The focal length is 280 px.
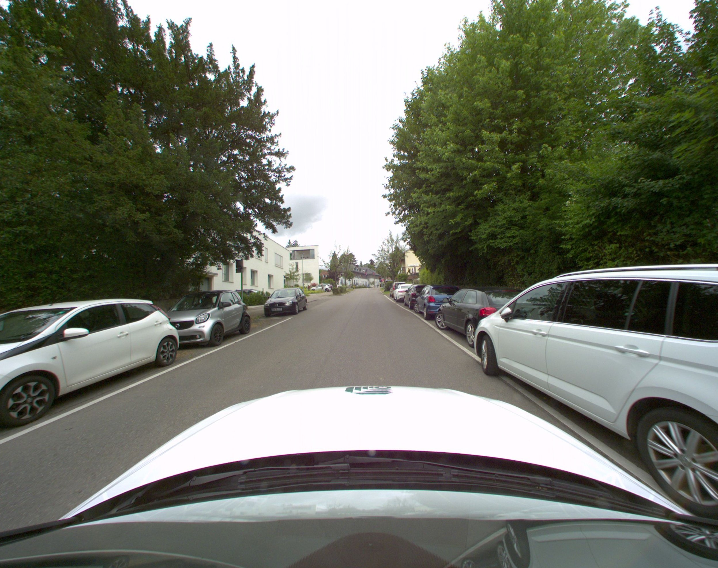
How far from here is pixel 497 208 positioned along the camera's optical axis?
10681mm

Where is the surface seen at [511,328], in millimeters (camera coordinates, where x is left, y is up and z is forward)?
(-2117, -604, 3845)

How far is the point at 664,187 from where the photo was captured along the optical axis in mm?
4647

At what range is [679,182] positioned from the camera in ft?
15.1

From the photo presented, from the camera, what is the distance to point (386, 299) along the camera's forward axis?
2532cm

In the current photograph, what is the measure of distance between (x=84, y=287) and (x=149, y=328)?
5.82 metres

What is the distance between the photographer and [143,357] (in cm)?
528

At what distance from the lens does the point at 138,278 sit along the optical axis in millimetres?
10781

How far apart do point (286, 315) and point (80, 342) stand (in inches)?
398

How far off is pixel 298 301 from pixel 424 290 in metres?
7.38

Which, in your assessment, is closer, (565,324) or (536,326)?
(565,324)

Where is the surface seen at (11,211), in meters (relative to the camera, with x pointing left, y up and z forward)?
(8.40, 1.73, 6.91)

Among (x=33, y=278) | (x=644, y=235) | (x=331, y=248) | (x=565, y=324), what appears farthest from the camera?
(x=331, y=248)

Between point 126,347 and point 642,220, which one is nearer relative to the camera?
point 126,347

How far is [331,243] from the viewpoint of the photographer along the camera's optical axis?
39.1 metres

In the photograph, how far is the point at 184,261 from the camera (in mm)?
15603

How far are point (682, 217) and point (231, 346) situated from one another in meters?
9.81

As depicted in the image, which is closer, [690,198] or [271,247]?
[690,198]

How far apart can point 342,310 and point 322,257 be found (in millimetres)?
24501

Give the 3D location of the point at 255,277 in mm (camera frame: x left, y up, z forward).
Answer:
(12587, 807, 34401)

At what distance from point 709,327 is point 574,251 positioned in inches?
291

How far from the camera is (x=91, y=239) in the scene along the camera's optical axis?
9658 millimetres

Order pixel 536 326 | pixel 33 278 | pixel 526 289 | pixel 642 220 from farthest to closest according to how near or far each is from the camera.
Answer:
pixel 33 278 → pixel 642 220 → pixel 526 289 → pixel 536 326
